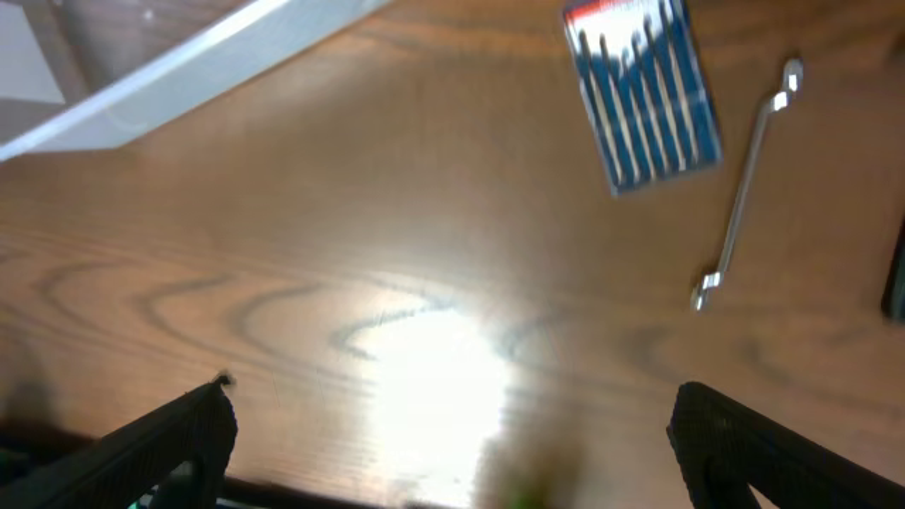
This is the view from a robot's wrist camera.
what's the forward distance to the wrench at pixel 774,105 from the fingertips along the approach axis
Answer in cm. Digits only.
24

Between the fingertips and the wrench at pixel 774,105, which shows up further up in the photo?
the wrench at pixel 774,105

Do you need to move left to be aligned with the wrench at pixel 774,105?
no

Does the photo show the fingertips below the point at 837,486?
no

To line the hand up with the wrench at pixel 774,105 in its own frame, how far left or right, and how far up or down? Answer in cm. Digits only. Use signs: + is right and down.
(21, -4)

